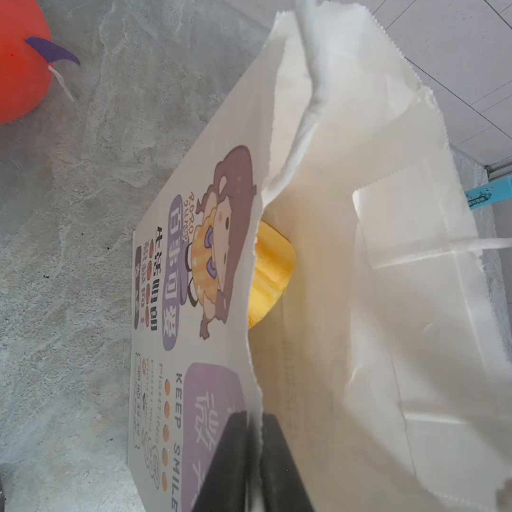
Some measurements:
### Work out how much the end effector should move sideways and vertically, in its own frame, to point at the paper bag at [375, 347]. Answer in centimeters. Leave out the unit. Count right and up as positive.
(8.6, -6.7)

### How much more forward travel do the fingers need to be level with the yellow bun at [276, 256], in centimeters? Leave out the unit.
17.7

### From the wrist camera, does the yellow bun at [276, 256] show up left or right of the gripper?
right

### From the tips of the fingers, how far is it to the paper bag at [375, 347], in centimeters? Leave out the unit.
14.8

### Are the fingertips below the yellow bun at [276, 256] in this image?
yes

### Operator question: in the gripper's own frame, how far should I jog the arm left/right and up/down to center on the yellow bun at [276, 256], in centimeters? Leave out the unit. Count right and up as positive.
(2.5, -4.3)

